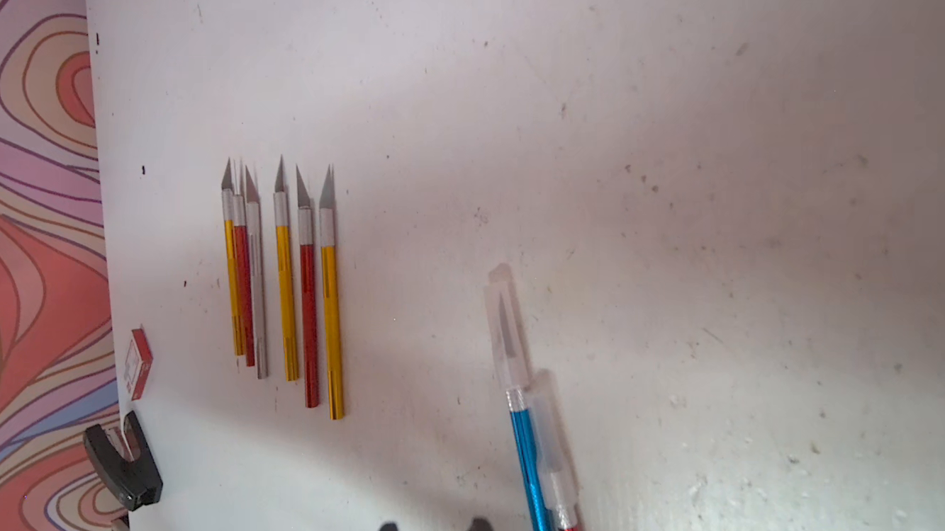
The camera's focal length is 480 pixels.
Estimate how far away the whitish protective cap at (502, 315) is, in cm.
18.8
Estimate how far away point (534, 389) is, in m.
0.193
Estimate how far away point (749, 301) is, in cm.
14.3
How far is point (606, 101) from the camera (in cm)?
16.8
